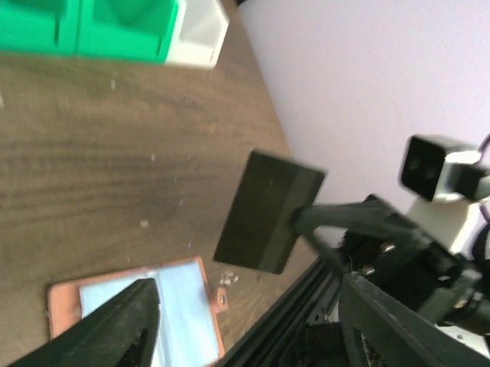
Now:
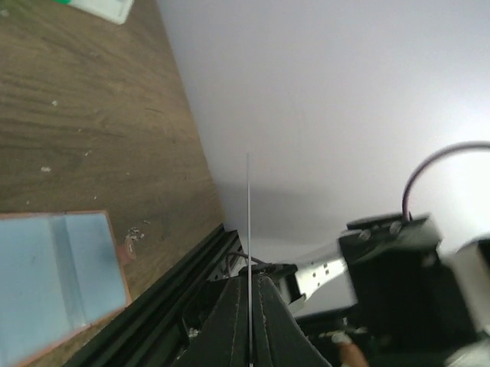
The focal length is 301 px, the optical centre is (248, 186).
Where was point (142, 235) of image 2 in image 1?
[235, 279]
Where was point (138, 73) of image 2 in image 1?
[231, 109]
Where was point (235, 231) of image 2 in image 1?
hidden
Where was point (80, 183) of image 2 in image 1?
[175, 233]
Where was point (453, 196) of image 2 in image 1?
out of view
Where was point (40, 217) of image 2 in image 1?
[137, 273]
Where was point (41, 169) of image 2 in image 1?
[140, 224]
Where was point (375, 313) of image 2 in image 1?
moved
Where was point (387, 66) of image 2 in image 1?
out of view
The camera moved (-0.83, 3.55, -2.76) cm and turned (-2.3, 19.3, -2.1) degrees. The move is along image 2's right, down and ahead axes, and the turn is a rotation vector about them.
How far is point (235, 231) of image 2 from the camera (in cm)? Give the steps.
Same point in image 1: hidden, so can't triangulate
Depth ~ 78.0 cm
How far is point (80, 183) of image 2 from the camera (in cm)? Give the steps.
Same point in image 1: (175, 233)
Lens distortion: small
Corrected for the turn = (175, 233) rotated by (2.3, -19.3, 2.1) degrees = (52, 222)
Disparity in y = 222 - 183 = 39 px
Pixels from centre = 222 - 186 = 36 px
Depth = (focal length * move down - pixels from centre * move ahead) / disparity = (301 * 3.55 - 36 * (-2.76)) / 39 = (1068.55 - (-99.36)) / 39 = 1167.91 / 39 = 29.9 cm
